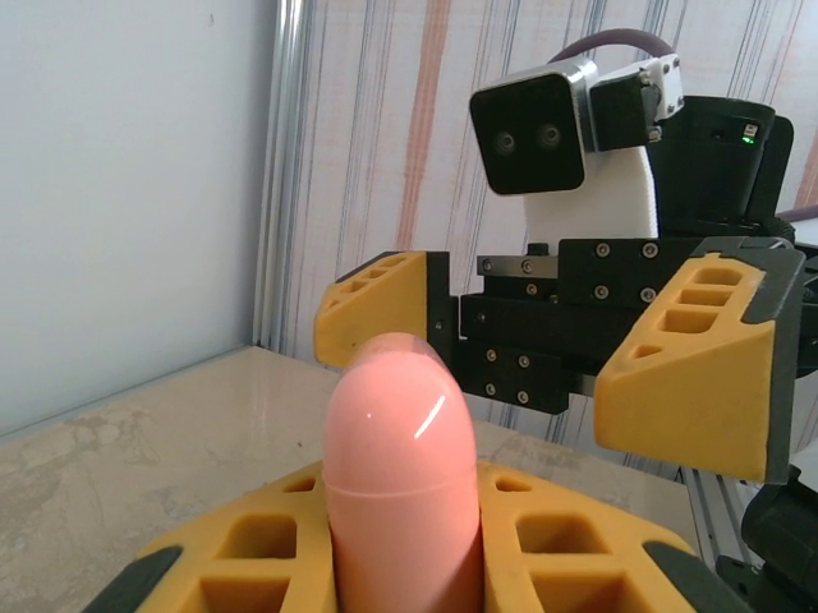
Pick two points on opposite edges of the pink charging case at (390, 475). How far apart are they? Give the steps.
Physical span: about 2.0 cm
Edges: (324, 479), (475, 470)
Span in pixels = sqrt((475 - 324)^2 + (479 - 470)^2) = 151 px
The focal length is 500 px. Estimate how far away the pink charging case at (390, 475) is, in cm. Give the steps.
Distance from the camera = focal length * physical span / span in pixels = 500 * 2.0 / 151 = 6.6 cm
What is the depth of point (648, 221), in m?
0.181
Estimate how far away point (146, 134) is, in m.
0.700
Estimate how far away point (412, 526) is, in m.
0.060
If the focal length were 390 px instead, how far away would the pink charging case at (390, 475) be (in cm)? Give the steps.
Distance from the camera = focal length * physical span / span in pixels = 390 * 2.0 / 151 = 5.2 cm
